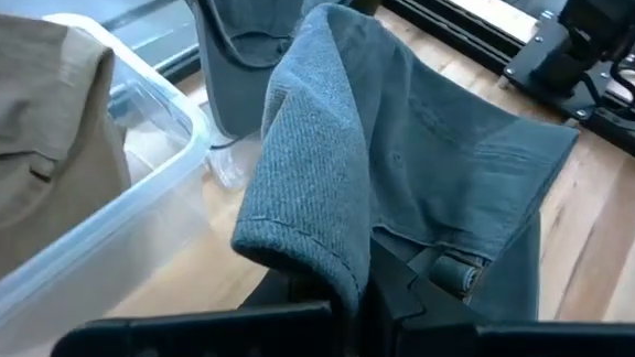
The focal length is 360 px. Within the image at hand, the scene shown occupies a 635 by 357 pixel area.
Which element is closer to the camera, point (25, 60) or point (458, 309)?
point (458, 309)

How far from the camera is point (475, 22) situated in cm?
57.7

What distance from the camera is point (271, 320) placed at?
38 millimetres

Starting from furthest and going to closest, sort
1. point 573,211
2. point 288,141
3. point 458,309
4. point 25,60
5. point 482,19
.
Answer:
point 482,19 → point 573,211 → point 25,60 → point 288,141 → point 458,309

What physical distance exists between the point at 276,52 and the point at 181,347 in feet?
1.362

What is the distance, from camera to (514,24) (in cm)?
59.4

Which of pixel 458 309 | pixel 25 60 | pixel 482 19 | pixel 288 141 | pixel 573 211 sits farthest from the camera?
pixel 482 19

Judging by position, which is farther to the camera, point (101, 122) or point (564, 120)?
point (564, 120)

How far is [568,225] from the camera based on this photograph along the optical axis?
418 millimetres

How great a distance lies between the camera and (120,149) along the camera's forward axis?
290mm

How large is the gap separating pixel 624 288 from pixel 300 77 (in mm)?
466

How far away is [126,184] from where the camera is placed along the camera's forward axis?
0.301 m

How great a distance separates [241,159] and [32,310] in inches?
9.38

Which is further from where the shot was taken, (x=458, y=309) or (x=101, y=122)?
(x=101, y=122)

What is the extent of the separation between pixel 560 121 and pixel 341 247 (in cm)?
56.1

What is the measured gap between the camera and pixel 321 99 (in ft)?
0.303

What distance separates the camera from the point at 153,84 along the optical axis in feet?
0.874

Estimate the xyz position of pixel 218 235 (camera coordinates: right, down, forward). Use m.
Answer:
(-0.101, 0.058, 0.365)

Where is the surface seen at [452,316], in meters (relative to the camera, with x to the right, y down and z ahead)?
(0.023, 0.023, 0.059)

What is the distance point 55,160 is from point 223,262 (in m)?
0.166

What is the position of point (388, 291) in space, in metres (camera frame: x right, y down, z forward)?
(0.014, 0.022, 0.068)

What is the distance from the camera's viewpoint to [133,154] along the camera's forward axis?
39.9cm

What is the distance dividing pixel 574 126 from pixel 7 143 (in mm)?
640
